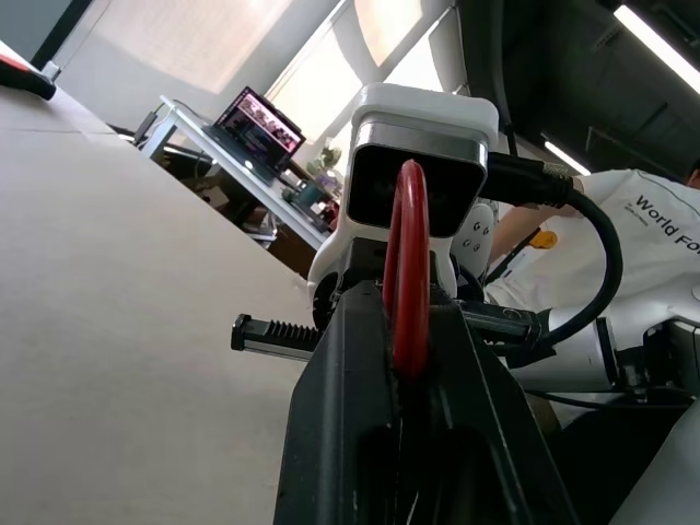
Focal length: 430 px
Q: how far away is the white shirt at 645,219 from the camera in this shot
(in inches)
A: From the viewpoint of this photo, the white shirt at 645,219 is 33.9 in away.
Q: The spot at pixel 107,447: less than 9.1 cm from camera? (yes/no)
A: no
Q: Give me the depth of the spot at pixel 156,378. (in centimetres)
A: The spot at pixel 156,378 sits 26.4 cm from the camera.
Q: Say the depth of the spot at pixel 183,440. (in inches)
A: The spot at pixel 183,440 is at a depth of 9.5 in.
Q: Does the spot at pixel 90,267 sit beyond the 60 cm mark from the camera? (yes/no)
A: no
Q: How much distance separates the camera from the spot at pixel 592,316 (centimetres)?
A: Seen from the camera, the spot at pixel 592,316 lies at a depth of 16.8 cm.
